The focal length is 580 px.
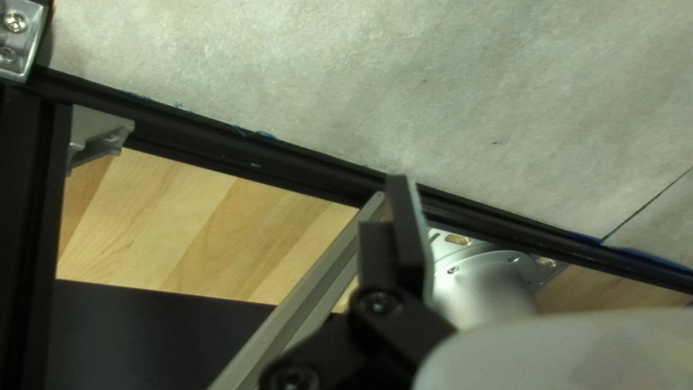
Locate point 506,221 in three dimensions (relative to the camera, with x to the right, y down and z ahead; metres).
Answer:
(0.123, 0.020, 0.448)

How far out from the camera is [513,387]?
2.86 inches

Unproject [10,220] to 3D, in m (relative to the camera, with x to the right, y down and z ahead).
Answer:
(-0.114, 0.009, 0.193)

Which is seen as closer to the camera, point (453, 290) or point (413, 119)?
point (413, 119)

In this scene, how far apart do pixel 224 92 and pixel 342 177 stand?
8.7 cm

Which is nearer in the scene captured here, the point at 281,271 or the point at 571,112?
the point at 571,112

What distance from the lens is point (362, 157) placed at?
0.36 meters

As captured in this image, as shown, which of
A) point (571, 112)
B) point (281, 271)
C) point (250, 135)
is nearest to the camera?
point (250, 135)

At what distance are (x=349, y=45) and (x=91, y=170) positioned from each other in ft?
0.51

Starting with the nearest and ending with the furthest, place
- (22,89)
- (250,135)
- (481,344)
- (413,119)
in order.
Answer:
(481,344)
(22,89)
(250,135)
(413,119)

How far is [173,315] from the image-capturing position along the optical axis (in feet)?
1.55

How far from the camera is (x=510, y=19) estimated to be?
1.027 ft

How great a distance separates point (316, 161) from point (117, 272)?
6.17 inches

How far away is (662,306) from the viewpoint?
68.3cm

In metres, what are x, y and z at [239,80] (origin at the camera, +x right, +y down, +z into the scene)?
(-0.054, -0.058, 0.291)

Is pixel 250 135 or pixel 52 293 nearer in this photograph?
pixel 52 293

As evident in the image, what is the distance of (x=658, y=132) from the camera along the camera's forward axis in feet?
1.42

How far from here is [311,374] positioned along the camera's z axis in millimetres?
97

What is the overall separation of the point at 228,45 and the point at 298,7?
1.50 inches

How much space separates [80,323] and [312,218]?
0.20 m

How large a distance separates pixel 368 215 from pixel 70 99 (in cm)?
17.5

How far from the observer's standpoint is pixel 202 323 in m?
0.49

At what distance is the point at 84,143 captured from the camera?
0.779ft
